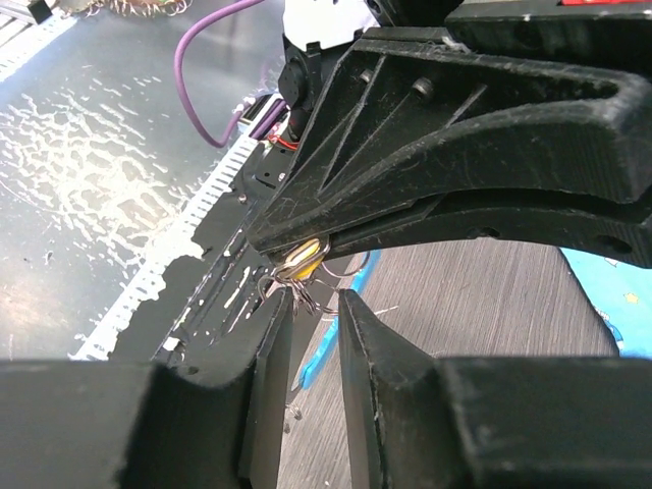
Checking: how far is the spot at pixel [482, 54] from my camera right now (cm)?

9.2cm

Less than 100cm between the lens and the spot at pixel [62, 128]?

yes

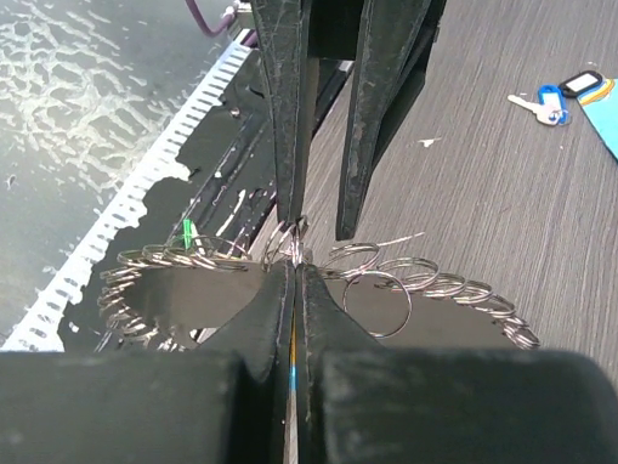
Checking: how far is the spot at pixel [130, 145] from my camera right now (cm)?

44.2cm

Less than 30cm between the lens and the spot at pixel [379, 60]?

yes

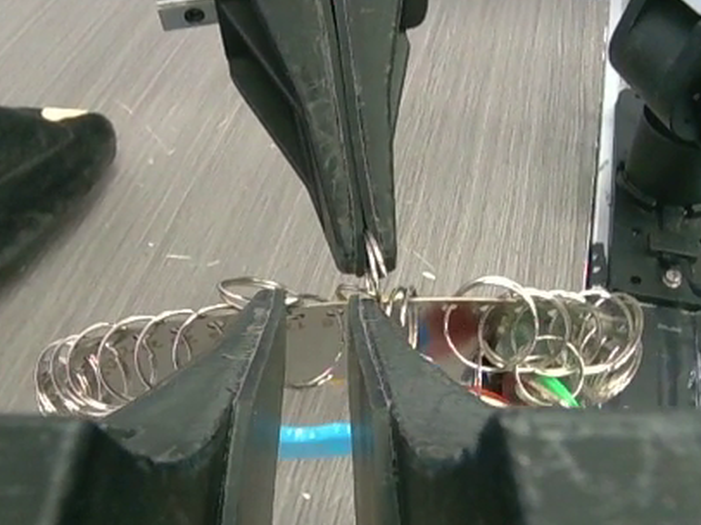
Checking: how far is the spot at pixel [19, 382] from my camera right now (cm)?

41.1cm

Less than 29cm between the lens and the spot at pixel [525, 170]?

no

